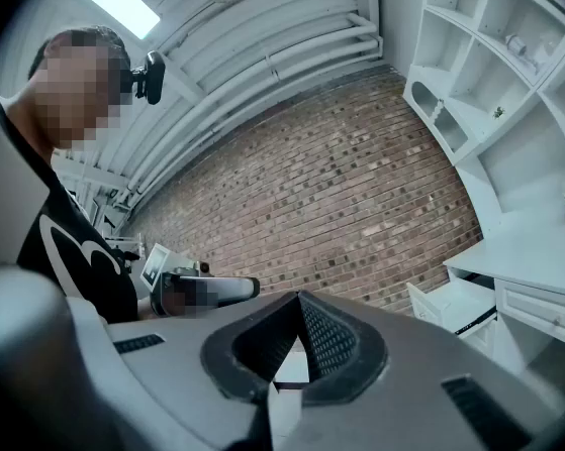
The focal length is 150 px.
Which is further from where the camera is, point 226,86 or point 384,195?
point 226,86

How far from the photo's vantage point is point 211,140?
5.041ft

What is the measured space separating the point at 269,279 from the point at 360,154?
3.762ft

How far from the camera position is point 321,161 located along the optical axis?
1054 millimetres

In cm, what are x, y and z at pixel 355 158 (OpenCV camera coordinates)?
(51.5, -47.7, 95.9)

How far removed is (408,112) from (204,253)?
220.6cm

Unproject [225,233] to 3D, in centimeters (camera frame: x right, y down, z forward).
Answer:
(-50.2, 7.4, 133.4)

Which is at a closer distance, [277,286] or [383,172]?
[383,172]

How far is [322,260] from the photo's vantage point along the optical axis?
3.267ft

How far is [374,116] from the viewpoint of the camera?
35.95 inches

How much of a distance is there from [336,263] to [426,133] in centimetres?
121.0

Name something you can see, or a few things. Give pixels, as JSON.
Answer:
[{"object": "drawer", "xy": [461, 307]}]

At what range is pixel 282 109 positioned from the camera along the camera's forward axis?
1245 millimetres

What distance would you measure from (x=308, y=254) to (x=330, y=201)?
1.311 ft

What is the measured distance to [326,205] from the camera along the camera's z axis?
101.6cm

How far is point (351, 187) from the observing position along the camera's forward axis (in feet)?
3.15

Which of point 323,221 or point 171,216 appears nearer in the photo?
point 323,221

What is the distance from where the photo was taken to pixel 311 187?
106.9cm
